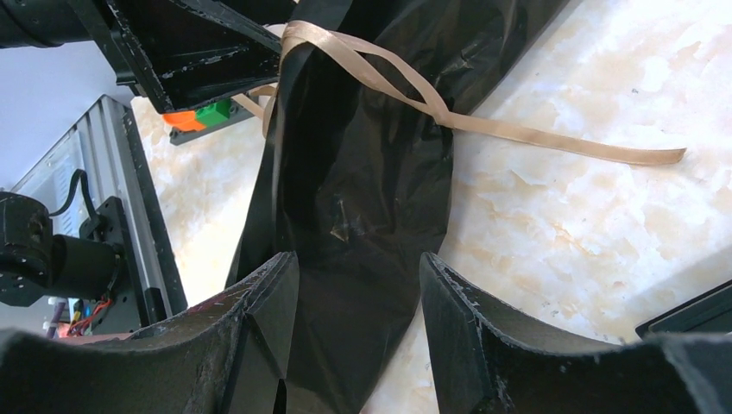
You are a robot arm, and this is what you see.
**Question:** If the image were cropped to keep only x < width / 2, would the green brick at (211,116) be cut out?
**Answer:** no

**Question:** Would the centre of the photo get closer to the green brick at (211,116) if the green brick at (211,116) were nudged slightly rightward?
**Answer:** yes

